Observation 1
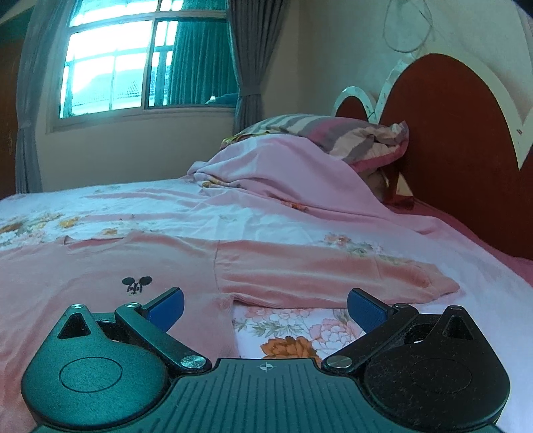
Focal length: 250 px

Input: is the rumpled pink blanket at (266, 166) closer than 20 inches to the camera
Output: No
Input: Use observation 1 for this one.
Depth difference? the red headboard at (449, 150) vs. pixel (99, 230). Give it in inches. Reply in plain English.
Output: Measured from the camera, the red headboard at (449, 150) sits behind pixel (99, 230) by 4.9 inches.
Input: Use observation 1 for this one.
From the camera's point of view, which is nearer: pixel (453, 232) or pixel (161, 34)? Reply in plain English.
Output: Between pixel (453, 232) and pixel (161, 34), the one closer to the camera is pixel (453, 232).
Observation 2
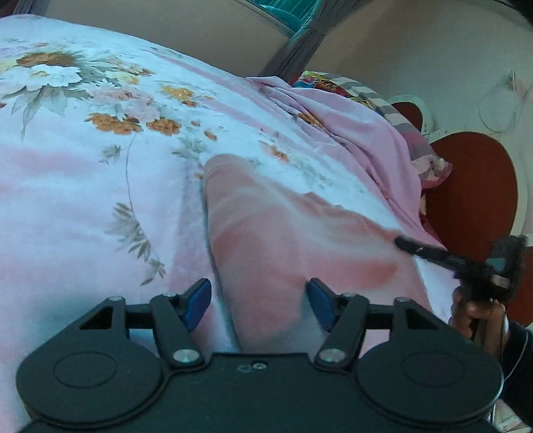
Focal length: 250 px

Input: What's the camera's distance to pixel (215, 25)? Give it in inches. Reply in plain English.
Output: Along the camera's viewing axis, pixel (215, 25) is 46.1 inches out.
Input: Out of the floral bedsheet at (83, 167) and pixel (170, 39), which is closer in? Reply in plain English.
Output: In the depth comparison of the floral bedsheet at (83, 167) and pixel (170, 39), the closer one is the floral bedsheet at (83, 167).
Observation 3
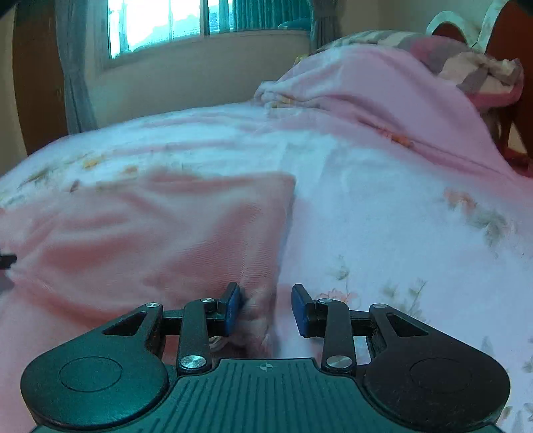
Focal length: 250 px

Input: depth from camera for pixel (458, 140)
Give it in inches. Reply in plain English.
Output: The camera sees pixel (458, 140) at a depth of 12.8 inches.
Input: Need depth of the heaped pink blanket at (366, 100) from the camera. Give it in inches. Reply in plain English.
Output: The heaped pink blanket at (366, 100) is at a depth of 15.3 inches.
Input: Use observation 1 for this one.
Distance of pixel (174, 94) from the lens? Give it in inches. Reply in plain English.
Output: Relative to the camera, pixel (174, 94) sits at a depth of 67.7 inches.
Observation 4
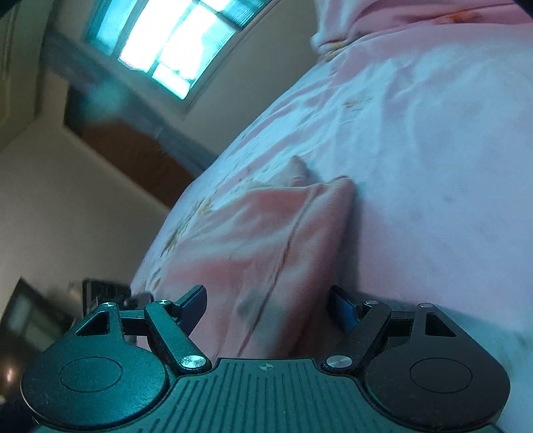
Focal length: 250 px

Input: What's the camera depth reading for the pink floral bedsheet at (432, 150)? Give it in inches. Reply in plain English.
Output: In camera coordinates, the pink floral bedsheet at (432, 150) has a depth of 4.8 inches.
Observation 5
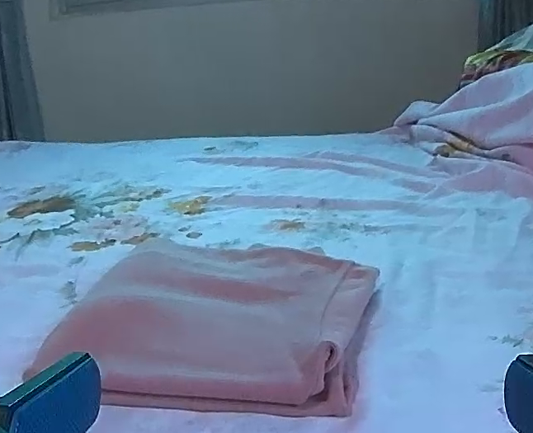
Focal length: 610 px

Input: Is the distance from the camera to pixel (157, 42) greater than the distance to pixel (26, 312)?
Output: Yes
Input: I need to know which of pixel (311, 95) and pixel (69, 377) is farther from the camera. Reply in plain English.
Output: Of pixel (311, 95) and pixel (69, 377), the one farther from the camera is pixel (311, 95).
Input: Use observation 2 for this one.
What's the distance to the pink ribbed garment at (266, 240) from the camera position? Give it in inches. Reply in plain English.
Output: The picture puts the pink ribbed garment at (266, 240) at a depth of 6.1 inches.
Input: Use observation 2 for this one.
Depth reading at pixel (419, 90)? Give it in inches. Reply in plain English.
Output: Pixel (419, 90) appears at a camera distance of 42.8 inches.
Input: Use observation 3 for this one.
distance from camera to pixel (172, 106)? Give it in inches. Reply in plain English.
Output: The camera is separated from pixel (172, 106) by 59.0 inches.
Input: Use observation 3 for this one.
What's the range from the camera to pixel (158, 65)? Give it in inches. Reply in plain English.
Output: The distance from the camera to pixel (158, 65) comes out to 52.3 inches.
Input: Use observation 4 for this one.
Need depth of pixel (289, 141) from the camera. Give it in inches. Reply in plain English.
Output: By my estimate, pixel (289, 141) is 14.0 inches from the camera.
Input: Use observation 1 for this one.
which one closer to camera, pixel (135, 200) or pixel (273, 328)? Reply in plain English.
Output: Of pixel (135, 200) and pixel (273, 328), nearest the camera position is pixel (273, 328).
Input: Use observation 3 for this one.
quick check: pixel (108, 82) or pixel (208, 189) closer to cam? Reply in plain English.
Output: In the depth comparison of pixel (108, 82) and pixel (208, 189), the closer one is pixel (208, 189).
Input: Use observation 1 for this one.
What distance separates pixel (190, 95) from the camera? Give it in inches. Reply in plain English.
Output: Looking through the camera, pixel (190, 95) is about 69.8 inches away.
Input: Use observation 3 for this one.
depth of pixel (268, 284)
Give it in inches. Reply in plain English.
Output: Looking through the camera, pixel (268, 284) is about 6.2 inches away.
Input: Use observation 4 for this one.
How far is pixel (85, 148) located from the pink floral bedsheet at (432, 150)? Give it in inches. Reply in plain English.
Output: A string stretched from pixel (85, 148) to the pink floral bedsheet at (432, 150) would measure 130.1 inches.
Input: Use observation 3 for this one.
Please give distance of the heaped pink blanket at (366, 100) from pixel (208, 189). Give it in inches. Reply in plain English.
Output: In the real scene, the heaped pink blanket at (366, 100) and pixel (208, 189) are separated by 13.7 inches, point to point.
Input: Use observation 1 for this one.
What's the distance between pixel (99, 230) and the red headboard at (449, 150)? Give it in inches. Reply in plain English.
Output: Straight-line distance, pixel (99, 230) to the red headboard at (449, 150): 39.7 inches.
